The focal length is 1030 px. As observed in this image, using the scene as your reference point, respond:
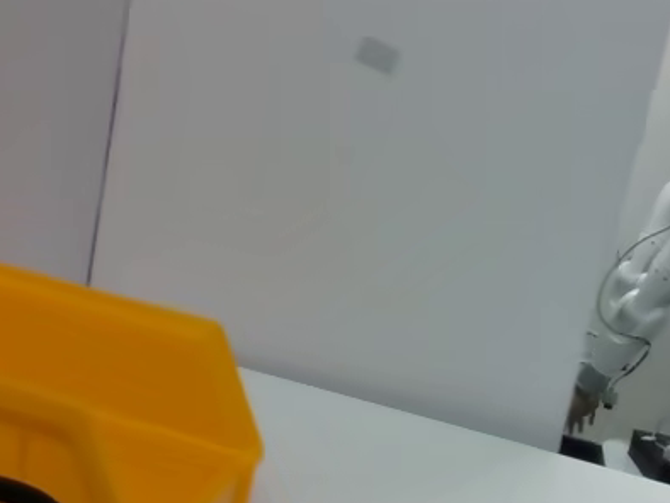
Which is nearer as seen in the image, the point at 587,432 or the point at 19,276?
the point at 19,276

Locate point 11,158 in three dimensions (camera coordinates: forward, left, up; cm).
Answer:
(69.6, 21.3, 6.1)

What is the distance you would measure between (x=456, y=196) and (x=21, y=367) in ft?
1.203

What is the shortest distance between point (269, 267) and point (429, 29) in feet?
0.724

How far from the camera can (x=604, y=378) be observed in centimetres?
201.8

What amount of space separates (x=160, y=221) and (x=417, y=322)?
220mm

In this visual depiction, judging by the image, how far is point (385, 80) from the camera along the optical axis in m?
0.778

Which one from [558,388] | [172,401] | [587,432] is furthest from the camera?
[587,432]

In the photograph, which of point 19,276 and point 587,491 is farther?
point 587,491

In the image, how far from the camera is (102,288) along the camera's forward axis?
2.794 ft

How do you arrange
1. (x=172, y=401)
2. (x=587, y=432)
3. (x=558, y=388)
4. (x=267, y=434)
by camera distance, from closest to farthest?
(x=172, y=401) < (x=267, y=434) < (x=558, y=388) < (x=587, y=432)

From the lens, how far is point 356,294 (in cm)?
81.0

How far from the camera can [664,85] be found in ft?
7.798

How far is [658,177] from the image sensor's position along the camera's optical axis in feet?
7.880

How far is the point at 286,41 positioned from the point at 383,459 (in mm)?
320

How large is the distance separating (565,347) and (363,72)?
0.259 m

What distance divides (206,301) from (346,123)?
18.4 centimetres

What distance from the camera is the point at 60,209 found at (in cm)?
78.2

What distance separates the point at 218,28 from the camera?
795mm

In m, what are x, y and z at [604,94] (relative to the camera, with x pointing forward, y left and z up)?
(0.750, -0.195, 0.114)

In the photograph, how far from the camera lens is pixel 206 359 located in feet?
1.687

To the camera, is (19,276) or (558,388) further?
(558,388)

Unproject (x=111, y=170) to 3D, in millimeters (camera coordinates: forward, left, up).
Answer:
(832, 177, 64)
